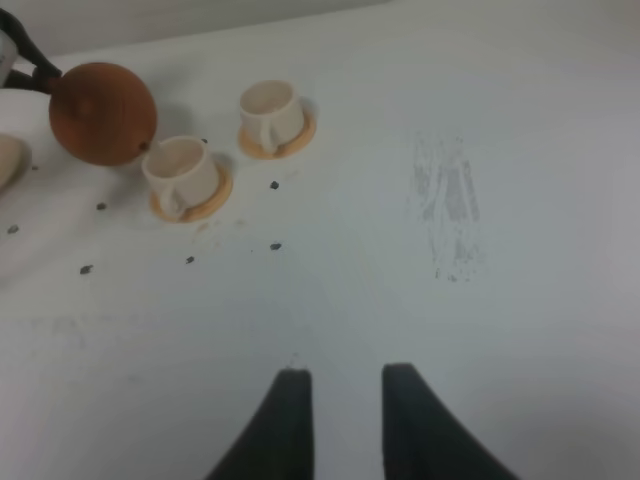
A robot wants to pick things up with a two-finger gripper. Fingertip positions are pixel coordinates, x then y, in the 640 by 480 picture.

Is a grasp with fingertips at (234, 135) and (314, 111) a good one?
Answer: Yes

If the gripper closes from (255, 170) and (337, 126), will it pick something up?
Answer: No

